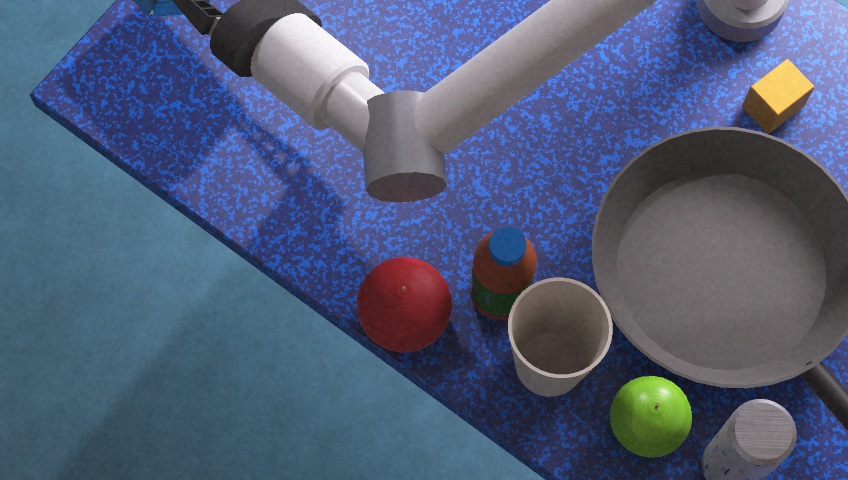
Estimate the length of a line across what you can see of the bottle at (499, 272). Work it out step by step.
Actual span ~ 5.1 cm
Edges: (472, 268), (533, 278)
Span in the image = sqrt((533 - 472)**2 + (278 - 268)**2) = 62 px
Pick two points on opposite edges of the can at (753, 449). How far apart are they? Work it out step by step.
Actual span ~ 5.1 cm
Edges: (723, 425), (775, 467)
Span in the image = sqrt((775 - 723)**2 + (467 - 425)**2) = 67 px
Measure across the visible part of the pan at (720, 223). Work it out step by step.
Actual span ~ 23.6 cm
Edges: (720, 127), (720, 386)
Span in the image = 386 - 127 = 259 px
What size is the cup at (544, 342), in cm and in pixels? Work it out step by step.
Actual span ~ 9.1 cm
Edges: (517, 370), (595, 292)
Span in the image = sqrt((595 - 517)**2 + (370 - 292)**2) = 110 px
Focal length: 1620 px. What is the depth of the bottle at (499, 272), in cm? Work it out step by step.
Depth = focal length * actual span / span in the image = 1620 * 5.1 / 62 = 133.3 cm
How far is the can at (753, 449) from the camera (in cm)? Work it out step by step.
Depth = focal length * actual span / span in the image = 1620 * 5.1 / 67 = 123.3 cm
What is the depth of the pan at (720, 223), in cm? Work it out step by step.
Depth = focal length * actual span / span in the image = 1620 * 23.6 / 259 = 147.6 cm
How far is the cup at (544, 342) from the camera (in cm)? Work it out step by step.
Depth = focal length * actual span / span in the image = 1620 * 9.1 / 110 = 134.0 cm
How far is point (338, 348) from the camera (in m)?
2.071
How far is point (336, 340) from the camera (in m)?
2.074
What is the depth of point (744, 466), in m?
1.270
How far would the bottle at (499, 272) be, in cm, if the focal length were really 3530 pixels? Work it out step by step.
Depth = focal length * actual span / span in the image = 3530 * 5.1 / 62 = 290.4 cm
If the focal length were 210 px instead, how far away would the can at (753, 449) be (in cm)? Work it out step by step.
Depth = focal length * actual span / span in the image = 210 * 5.1 / 67 = 16.0 cm
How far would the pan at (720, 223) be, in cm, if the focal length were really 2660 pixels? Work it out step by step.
Depth = focal length * actual span / span in the image = 2660 * 23.6 / 259 = 242.4 cm
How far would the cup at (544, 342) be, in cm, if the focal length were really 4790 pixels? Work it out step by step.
Depth = focal length * actual span / span in the image = 4790 * 9.1 / 110 = 396.3 cm
